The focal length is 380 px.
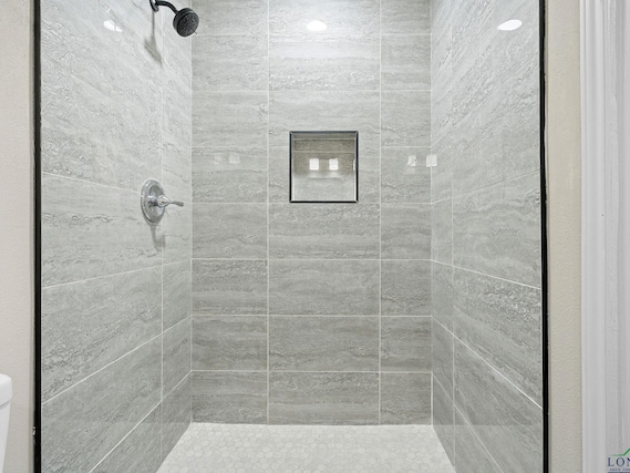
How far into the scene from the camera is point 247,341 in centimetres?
193

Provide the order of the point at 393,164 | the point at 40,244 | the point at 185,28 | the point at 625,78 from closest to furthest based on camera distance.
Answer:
the point at 625,78
the point at 40,244
the point at 185,28
the point at 393,164

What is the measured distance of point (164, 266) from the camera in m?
1.64

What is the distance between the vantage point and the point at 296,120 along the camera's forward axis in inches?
75.1

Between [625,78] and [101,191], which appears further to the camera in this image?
[101,191]

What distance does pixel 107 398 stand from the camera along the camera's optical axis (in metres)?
1.25

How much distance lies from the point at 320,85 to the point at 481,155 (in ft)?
3.12

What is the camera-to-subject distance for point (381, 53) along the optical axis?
1889 millimetres

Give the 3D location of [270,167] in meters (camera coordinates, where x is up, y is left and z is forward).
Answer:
(0.34, 0.22, 1.92)

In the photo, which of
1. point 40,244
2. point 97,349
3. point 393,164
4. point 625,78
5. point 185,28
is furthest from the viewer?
point 393,164

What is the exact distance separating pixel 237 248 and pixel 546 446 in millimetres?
1469

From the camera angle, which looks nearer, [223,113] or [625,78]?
[625,78]

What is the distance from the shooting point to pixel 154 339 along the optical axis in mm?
1550

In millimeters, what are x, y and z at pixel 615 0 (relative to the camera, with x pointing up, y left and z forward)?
(430, -547, 675)

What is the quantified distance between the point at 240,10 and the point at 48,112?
1.27 m

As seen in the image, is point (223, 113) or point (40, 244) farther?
point (223, 113)

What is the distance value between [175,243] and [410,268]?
1126mm

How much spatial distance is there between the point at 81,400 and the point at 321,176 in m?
1.34

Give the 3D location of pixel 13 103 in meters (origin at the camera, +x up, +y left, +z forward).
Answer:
(0.31, 0.70, 0.91)

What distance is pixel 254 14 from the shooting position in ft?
6.29

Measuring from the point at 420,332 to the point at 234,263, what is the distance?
996 millimetres

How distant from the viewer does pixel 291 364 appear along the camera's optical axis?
1924mm

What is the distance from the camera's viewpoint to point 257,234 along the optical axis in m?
1.92
